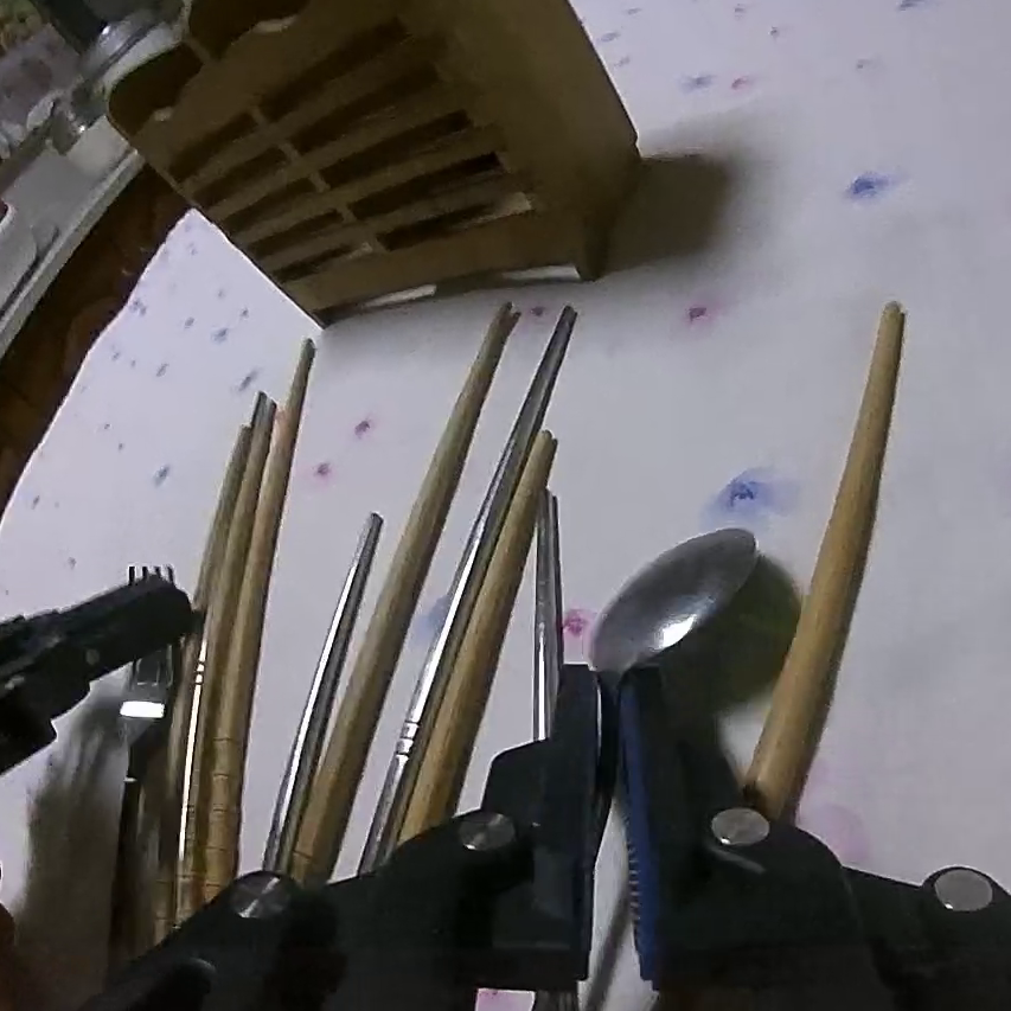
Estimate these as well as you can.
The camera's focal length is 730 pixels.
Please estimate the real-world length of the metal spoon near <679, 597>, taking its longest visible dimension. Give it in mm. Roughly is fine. 36
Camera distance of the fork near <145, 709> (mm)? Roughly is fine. 198
